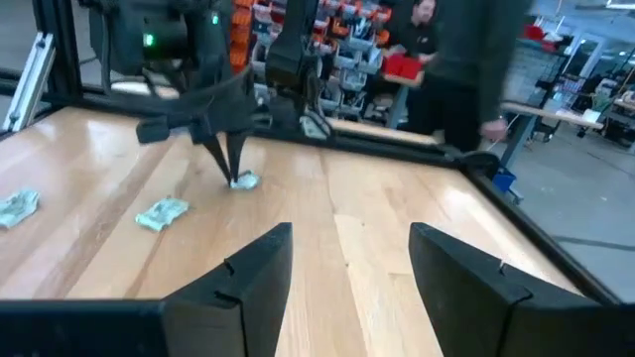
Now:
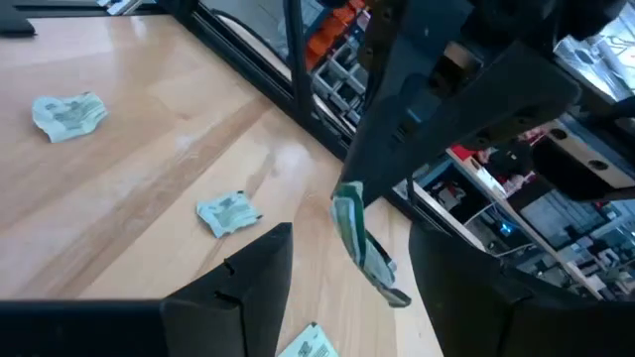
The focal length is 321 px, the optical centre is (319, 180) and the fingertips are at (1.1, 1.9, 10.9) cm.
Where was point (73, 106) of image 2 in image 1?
[13, 200]
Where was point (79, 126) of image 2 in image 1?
[24, 210]
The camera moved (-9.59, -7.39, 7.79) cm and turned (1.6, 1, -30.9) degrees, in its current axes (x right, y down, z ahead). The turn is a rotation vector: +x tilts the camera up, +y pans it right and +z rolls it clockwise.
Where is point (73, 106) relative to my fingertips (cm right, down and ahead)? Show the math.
Match in image 1: (13, 200)
Lens distortion: small
With the camera's turn undone = (13, 200) rotated by (-1.6, -1, 30.9) degrees = (35, 46)
Disparity in y = 46 - 106 = -60 px
Pixels from centre = 46 - 180 = -134 px
Depth = (focal length * move down - pixels from centre * move ahead) / disparity = (321 * (-7.39) - (-134) * 7.79) / (-60) = (-2372.19 - (-1043.86)) / (-60) = -1328.33 / (-60) = 22.1 cm
Right of the camera ≈ -17.1 cm
Down from the camera ≈ -5.2 cm
Offset = (right, down, depth) - fingertips = (-17.1, -5.2, 22.1) - (1.1, 1.9, 10.9) = (-18.2, -7.1, 11.2) cm
Between the fingers? no
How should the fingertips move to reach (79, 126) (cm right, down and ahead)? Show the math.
Match in image 1: (24, 210)
Lens distortion: small
With the camera's turn undone = (24, 210) rotated by (-1.6, -1, 30.9) degrees = (39, 60)
Disparity in y = 60 - 126 = -66 px
Pixels from centre = 60 - 180 = -120 px
Depth = (focal length * move down - pixels from centre * move ahead) / disparity = (321 * (-7.39) - (-120) * 7.79) / (-66) = (-2372.19 - (-934.8)) / (-66) = -1437.39 / (-66) = 21.8 cm
Right of the camera ≈ -16.5 cm
Down from the camera ≈ -3.7 cm
Offset = (right, down, depth) - fingertips = (-16.5, -3.7, 21.8) - (1.1, 1.9, 10.9) = (-17.6, -5.6, 10.9) cm
Between the fingers? no
